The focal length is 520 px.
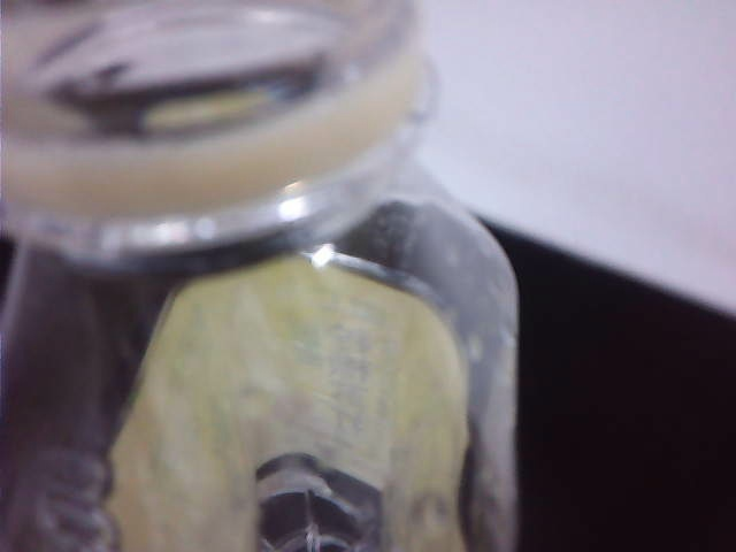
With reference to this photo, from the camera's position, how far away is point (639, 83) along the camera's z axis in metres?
0.316

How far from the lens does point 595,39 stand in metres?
0.316

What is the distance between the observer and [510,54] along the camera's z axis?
321 mm

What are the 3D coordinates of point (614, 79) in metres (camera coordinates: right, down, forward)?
(0.145, -0.117, 0.317)

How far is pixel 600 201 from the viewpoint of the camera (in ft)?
1.047

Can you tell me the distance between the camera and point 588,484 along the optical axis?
12.01 inches

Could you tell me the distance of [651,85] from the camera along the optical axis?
31.5cm

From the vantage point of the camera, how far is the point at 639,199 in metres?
0.316

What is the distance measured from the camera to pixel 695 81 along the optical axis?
1.027ft

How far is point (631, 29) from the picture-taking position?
31.3 cm

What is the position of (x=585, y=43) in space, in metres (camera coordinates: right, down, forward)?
(0.127, -0.139, 0.317)
